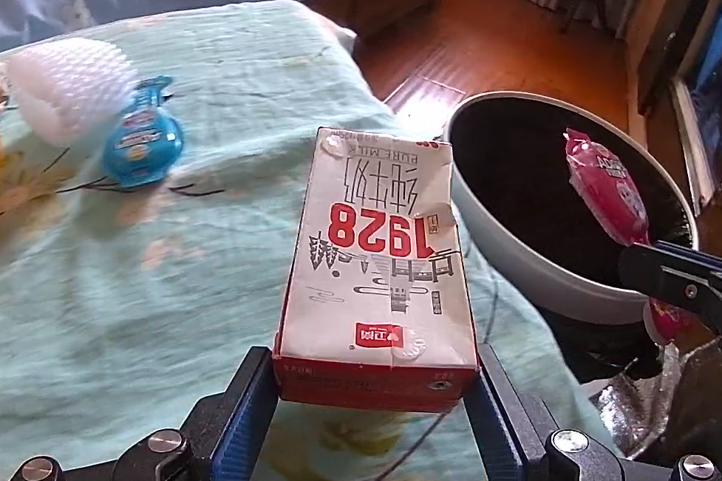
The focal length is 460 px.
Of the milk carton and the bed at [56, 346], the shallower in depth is the milk carton.
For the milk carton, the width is five centimetres.
